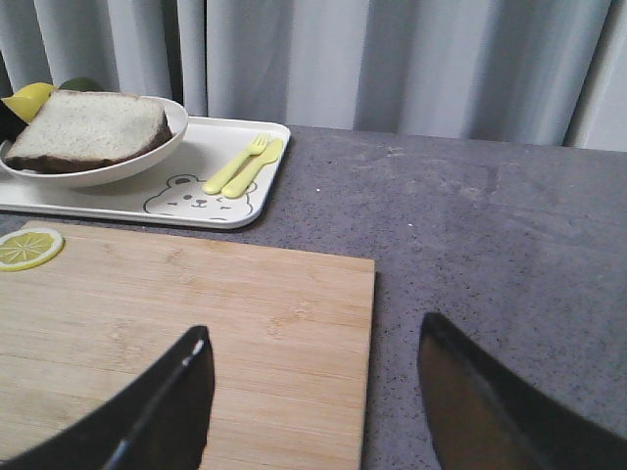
Measured directly from the gripper's fingertips, is the lemon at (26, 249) more than 200 millimeters away? Yes or no? yes
are your jaws left of the cutting board at (90, 317)? Yes or no? no
do the fingertips overshoot the cutting board at (90, 317) when the gripper goes 110 millimeters forward? Yes or no? no
